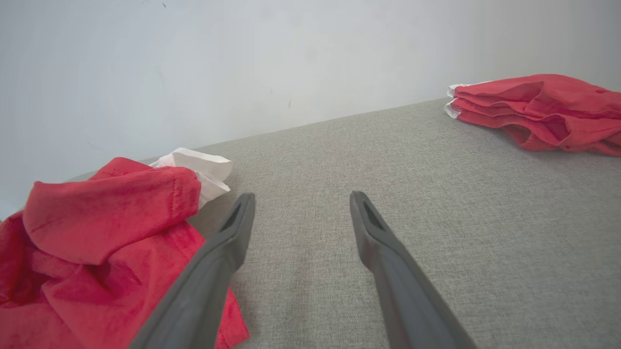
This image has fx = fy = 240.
Operator: From the camera, how far is the spot at column 412, row 234?
Options: 17.5 cm | 27.5 cm
Robot: 17.5 cm
Operator: Estimate the camera's range to the spot at column 187, row 87.
Options: 101.3 cm | 15.4 cm | 54.0 cm | 28.8 cm
Robot: 54.0 cm
Operator: Which one is closer to the lens, the spot at column 272, row 272 or the spot at column 245, row 89, in this image?
Options: the spot at column 245, row 89 | the spot at column 272, row 272
Robot: the spot at column 272, row 272
